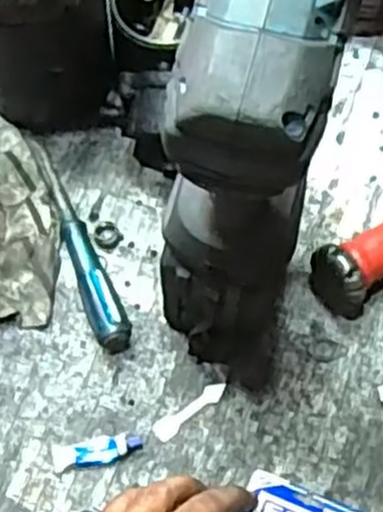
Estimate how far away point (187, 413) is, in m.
0.563
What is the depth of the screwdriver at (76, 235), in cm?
59.6
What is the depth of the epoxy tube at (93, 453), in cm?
55.7
